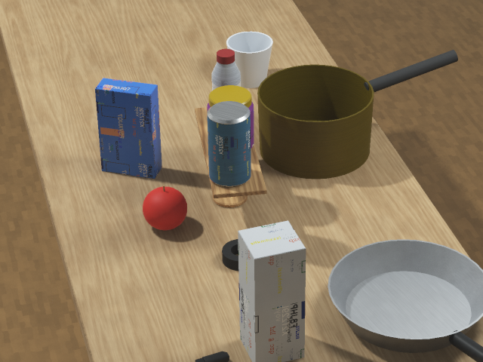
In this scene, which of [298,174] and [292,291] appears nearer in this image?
[292,291]

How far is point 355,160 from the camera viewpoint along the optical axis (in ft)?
7.805

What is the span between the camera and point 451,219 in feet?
12.470

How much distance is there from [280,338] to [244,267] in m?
0.117

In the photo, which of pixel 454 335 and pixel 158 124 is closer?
pixel 454 335

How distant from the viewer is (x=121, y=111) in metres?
2.321

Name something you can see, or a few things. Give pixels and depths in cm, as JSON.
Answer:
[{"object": "cup", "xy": [251, 56], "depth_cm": 258.7}, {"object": "box", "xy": [129, 127], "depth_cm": 233.4}]

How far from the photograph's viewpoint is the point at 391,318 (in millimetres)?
2046

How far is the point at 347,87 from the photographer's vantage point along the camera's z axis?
8.096 feet

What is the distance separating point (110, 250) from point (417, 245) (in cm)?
48.4

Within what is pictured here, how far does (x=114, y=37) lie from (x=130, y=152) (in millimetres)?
524

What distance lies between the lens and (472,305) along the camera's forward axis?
2.063 metres

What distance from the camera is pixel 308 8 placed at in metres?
4.894

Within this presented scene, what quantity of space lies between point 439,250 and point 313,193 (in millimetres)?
288

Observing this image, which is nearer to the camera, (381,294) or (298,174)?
(381,294)

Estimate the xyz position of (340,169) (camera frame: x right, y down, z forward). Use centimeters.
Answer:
(16.9, -2.0, 236.9)

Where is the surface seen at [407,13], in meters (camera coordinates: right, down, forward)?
(0.581, -0.583, 4.848)

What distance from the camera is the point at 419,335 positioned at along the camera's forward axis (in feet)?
6.602
